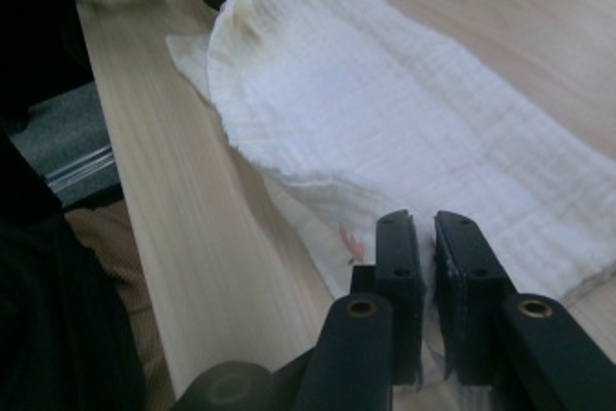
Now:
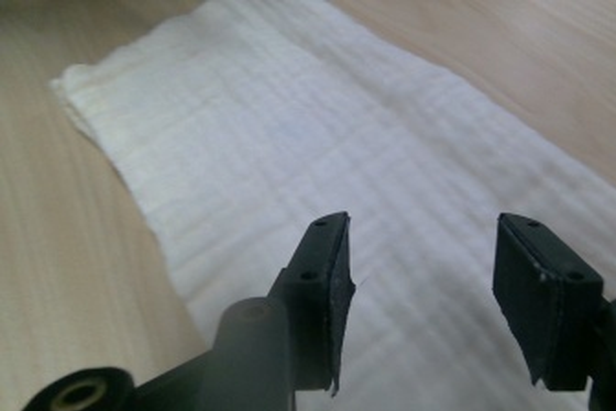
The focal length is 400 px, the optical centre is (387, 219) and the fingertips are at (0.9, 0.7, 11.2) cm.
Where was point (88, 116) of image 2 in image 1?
[194, 82]
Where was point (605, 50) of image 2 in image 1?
out of view
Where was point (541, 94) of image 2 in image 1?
[594, 75]
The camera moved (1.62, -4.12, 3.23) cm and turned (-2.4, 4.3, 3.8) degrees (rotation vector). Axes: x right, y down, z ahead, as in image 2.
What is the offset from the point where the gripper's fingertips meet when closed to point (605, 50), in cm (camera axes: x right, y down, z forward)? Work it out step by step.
In image 1: out of view, so can't triangulate
Estimated depth ≈ 19.4 cm
Right of the camera ≈ 10.7 cm
Down from the camera ≈ -8.3 cm
From the fingertips = (right, down, depth) − fingertips = (10.7, -8.3, 19.4) − (0.9, 0.7, 11.2) = (9.8, -9.0, 8.2) cm
Between the fingers? no
